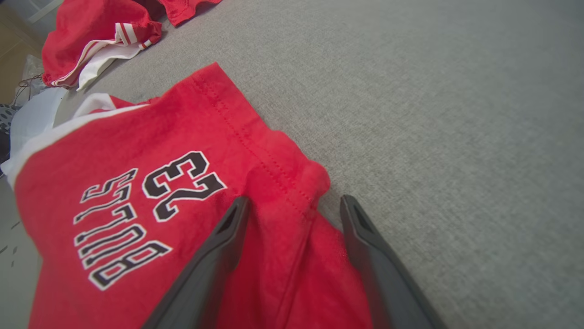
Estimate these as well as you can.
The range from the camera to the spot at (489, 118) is 10.8cm.
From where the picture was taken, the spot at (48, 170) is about 11.0cm away.
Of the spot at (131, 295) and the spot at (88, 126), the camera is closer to the spot at (131, 295).
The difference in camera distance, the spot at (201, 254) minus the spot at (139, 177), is -3.8cm.
